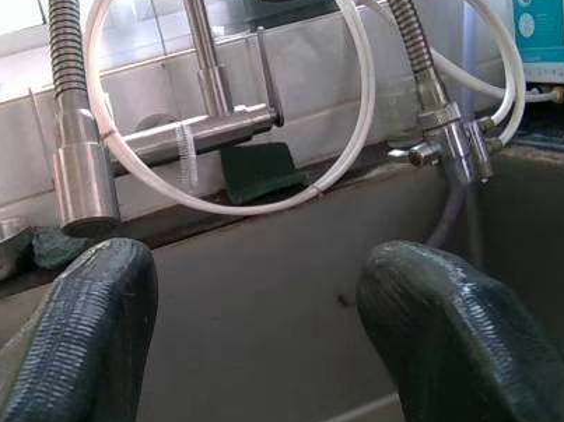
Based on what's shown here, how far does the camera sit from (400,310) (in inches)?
3.51

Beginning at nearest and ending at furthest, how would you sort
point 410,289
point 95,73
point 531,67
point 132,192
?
point 410,289
point 95,73
point 132,192
point 531,67

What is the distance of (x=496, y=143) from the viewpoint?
0.392 meters

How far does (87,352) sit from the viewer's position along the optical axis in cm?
6.2

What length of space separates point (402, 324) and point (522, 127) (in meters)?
0.450

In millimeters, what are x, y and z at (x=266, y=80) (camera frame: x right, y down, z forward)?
(-13, -110, 477)

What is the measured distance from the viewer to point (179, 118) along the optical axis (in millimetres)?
482

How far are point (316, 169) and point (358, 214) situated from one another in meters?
0.055

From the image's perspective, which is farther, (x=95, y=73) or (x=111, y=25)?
(x=111, y=25)

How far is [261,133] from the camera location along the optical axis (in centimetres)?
50.9

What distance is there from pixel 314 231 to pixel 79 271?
40.4 cm

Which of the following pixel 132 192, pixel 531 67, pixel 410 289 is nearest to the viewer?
pixel 410 289

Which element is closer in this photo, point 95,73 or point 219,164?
point 95,73

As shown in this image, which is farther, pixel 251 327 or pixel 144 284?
pixel 251 327

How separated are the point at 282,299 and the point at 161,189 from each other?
0.473ft

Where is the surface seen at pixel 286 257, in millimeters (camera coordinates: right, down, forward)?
(3, 39, 473)

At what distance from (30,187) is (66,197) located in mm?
275

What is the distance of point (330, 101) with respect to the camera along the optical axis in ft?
1.738

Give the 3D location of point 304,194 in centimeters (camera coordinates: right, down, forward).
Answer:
(1.8, -1.3, 45.6)

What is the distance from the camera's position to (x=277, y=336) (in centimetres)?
48.6

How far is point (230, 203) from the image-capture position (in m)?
0.467

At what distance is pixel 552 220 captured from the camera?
0.441 meters

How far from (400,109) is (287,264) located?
18.5 cm
